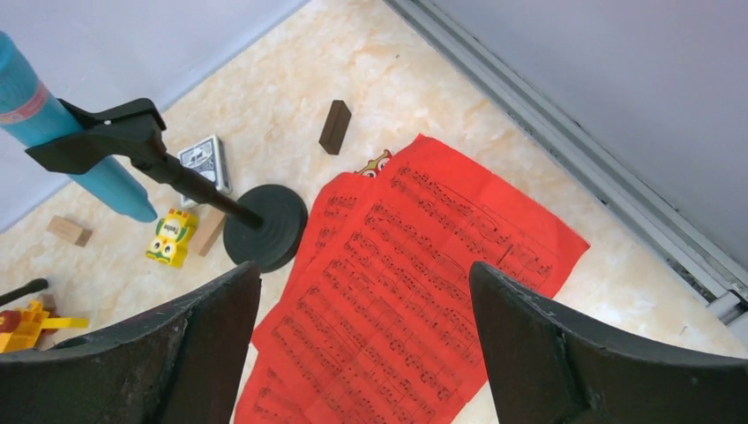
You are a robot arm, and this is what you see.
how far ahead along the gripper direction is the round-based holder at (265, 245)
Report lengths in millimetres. 175 mm
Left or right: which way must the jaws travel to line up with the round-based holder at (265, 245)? left
